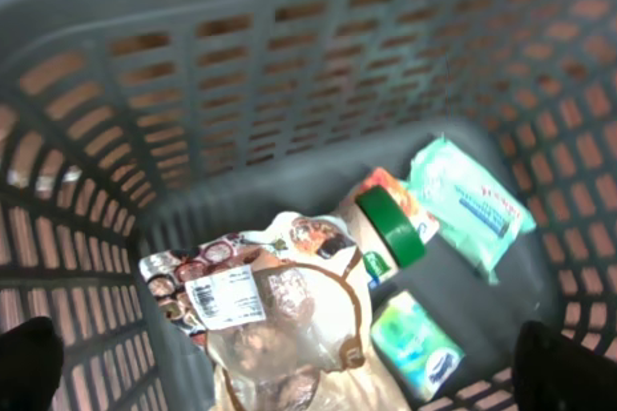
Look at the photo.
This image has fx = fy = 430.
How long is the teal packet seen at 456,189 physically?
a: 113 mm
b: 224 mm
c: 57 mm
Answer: a
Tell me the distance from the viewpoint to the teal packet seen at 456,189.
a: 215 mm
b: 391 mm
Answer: b
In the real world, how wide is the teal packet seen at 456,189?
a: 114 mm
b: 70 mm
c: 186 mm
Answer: b
